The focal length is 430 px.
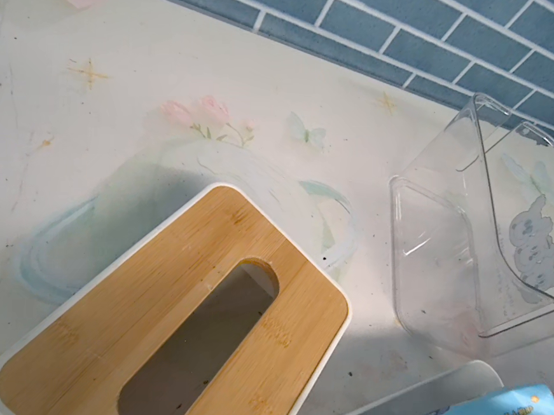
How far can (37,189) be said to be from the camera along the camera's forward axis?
280 mm

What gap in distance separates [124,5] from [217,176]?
0.568 feet

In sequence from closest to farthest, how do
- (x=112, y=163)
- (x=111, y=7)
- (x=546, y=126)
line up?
(x=112, y=163) < (x=111, y=7) < (x=546, y=126)

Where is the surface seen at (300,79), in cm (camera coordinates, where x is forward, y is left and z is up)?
(46.7, -2.4, 11.8)

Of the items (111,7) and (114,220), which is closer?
(114,220)

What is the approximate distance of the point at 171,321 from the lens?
212mm

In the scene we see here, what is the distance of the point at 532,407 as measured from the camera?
0.232m

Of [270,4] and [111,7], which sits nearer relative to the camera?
[111,7]

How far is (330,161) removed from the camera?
1.397 ft

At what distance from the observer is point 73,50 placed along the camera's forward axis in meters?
0.355

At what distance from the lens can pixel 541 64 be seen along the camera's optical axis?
1.946ft

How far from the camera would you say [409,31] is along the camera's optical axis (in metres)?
0.533

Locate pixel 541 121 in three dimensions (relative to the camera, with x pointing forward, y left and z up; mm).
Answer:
(681, -404, 117)

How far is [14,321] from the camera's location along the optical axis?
23.2 cm

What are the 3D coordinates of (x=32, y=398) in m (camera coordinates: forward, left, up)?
(0.169, 0.102, -0.075)

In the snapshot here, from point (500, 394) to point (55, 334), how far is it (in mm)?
240

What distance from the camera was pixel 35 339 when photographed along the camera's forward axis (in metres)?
0.182

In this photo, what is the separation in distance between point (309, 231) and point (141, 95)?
0.170 metres

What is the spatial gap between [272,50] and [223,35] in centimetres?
5.4

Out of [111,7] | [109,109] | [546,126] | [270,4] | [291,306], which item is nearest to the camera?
[291,306]

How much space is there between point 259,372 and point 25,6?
0.321 m

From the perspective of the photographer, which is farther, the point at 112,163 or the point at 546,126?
the point at 546,126

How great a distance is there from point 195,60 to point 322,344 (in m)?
0.278
